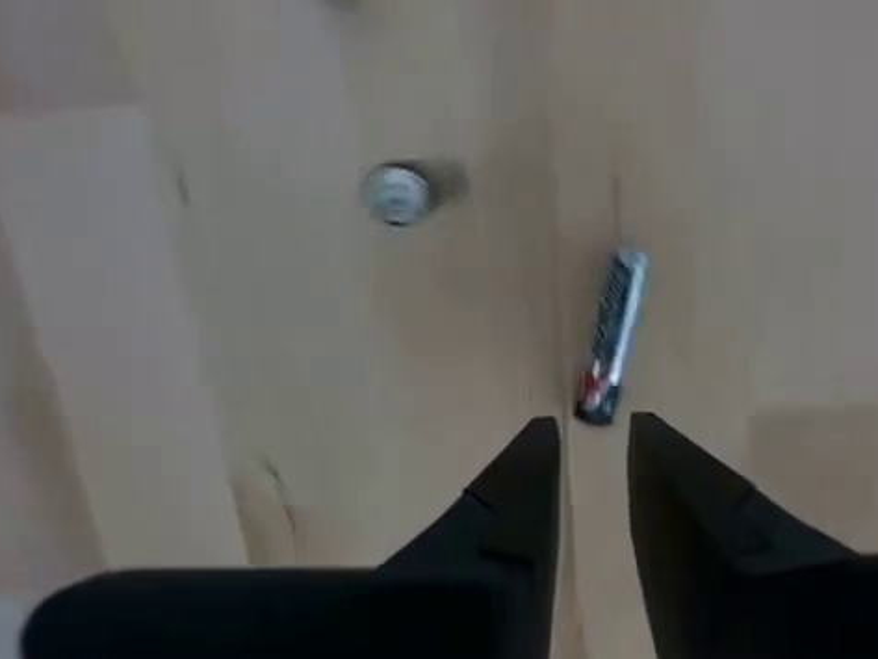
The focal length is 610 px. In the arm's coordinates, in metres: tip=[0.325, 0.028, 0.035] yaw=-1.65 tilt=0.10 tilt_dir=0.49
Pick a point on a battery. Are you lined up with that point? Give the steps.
Battery: pixel (622, 296)
Where the gripper would land: (574, 370)
Offset right in the image ≈ 0.011 m
Offset up in the image ≈ 0.019 m
Image right, in the arm's axes = (cos(yaw), sin(yaw)) = (cos(-1.65), sin(-1.65)) = (-0.079, -0.997)
Image up, in the arm's axes = (-sin(yaw), cos(yaw)) = (0.997, -0.079)
Move = offset right × image right + offset up × image up = 0.011 × (-0.079, -0.997) + 0.019 × (0.997, -0.079) = (0.018, -0.012) m
Target = tip + move = (0.325, 0.028) + (0.018, -0.012) = (0.343, 0.016) m
Length of the move = √(0.018² + (-0.012)²) = 0.022 m
Lined up (within 0.02 m)? 0.022 ≥ 0.02, so no
